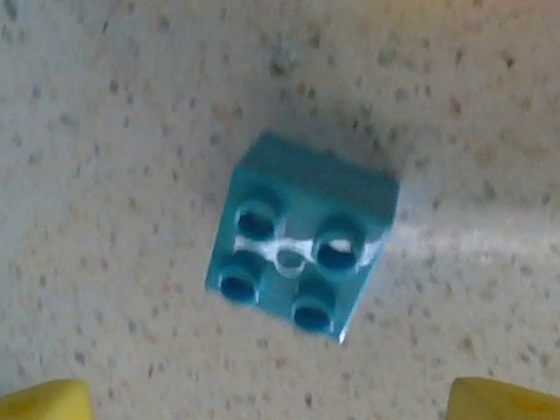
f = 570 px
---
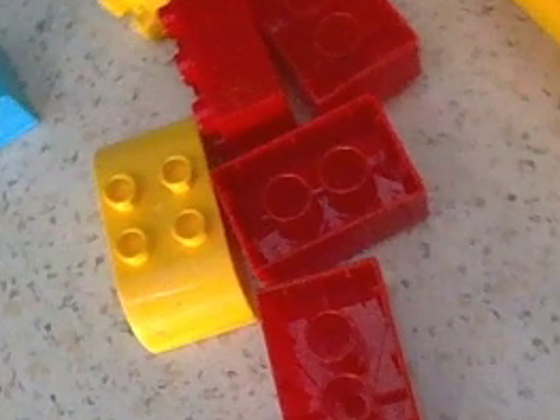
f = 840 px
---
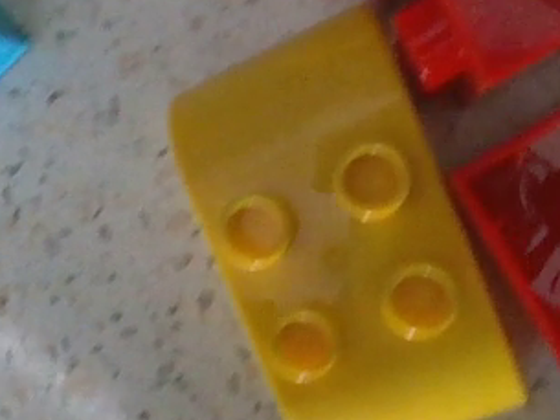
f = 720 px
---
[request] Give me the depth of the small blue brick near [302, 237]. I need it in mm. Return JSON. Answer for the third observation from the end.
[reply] {"answer_mm": 109}
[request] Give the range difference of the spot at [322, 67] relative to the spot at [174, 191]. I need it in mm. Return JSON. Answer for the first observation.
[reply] {"answer_mm": -24}
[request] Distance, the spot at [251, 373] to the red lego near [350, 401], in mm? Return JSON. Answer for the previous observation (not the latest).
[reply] {"answer_mm": 39}
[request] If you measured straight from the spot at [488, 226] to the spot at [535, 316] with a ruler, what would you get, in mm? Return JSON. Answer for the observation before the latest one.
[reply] {"answer_mm": 27}
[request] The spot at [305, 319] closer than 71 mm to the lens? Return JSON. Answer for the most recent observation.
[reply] {"answer": false}
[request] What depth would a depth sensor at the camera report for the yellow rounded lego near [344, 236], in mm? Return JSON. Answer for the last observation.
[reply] {"answer_mm": 94}
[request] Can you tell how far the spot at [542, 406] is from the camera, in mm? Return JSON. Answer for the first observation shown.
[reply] {"answer_mm": 80}
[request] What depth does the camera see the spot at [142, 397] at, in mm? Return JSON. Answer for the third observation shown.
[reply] {"answer_mm": 122}
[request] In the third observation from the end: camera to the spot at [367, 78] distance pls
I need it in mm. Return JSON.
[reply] {"answer_mm": 112}
